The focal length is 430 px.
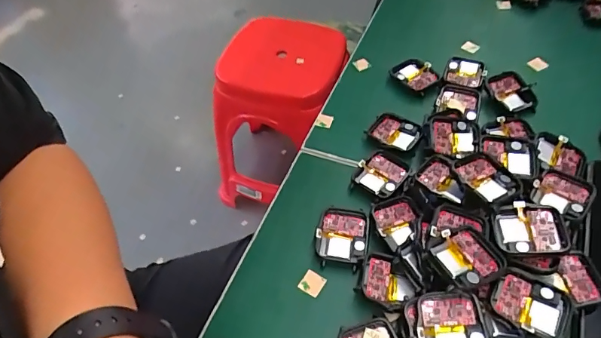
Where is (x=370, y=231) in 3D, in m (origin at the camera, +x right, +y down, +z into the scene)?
(0.051, 0.046, 0.312)

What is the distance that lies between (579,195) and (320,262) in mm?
194

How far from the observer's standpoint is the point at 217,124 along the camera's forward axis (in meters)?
1.000

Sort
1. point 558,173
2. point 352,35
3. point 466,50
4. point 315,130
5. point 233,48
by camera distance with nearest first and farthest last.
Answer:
point 558,173 < point 315,130 < point 466,50 < point 233,48 < point 352,35

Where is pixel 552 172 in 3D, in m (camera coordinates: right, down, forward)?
(0.191, 0.003, 0.323)

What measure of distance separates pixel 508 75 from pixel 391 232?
0.208m

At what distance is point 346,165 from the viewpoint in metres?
0.362

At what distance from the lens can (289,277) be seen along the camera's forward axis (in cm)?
30.7

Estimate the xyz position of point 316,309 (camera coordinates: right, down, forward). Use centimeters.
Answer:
(1.1, 9.5, 28.8)

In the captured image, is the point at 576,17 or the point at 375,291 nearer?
the point at 375,291

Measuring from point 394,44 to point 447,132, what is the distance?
1.923ft

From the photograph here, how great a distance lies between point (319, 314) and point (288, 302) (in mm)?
23

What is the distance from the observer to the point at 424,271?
0.916ft

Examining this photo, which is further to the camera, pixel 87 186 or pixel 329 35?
pixel 329 35

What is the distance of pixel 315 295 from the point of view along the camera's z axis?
296mm

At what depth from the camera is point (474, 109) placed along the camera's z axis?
38.7cm

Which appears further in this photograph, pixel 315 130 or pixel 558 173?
pixel 315 130

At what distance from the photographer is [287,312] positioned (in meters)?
0.290

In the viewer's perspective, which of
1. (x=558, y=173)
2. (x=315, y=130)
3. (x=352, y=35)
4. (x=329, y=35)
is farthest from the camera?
(x=352, y=35)

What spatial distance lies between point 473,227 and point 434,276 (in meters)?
0.042

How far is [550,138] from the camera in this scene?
0.347 meters

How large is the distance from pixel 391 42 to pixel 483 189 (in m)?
0.641

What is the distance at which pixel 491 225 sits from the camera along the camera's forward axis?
0.940 feet
